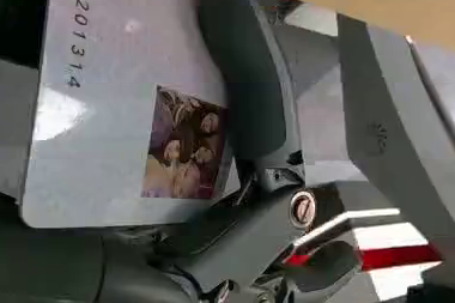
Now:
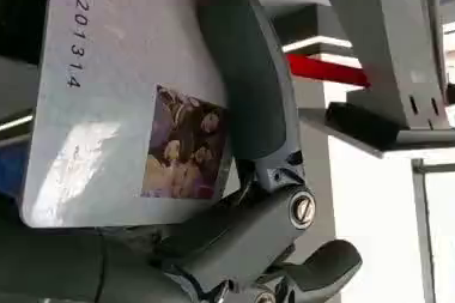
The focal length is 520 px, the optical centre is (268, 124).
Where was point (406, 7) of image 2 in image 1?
[449, 170]
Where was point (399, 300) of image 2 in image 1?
out of view
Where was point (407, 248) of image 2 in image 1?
out of view
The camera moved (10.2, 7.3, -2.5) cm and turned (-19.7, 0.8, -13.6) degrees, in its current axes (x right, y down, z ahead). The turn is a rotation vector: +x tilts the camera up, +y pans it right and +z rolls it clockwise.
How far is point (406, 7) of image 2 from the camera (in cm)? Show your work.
Same point in image 1: (449, 170)
Lens distortion: small
With the camera's turn undone = (449, 170) rotated by (19.7, -0.8, 13.6) degrees = (449, 32)
Shift in x = 449 − 406 = 43 px
Pixels from centre = 449 − 268 = 181 px
Depth = (focal length × move right − pixels from centre × move ahead) / shift = (520 × 10.2 − 181 × (-2.5)) / 43 = (5304 − (-452.5)) / 43 = 5756.5 / 43 = 133.9 cm
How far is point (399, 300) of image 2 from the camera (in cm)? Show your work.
Same point in image 1: out of view, so can't triangulate
Estimated depth ≈ 339.3 cm
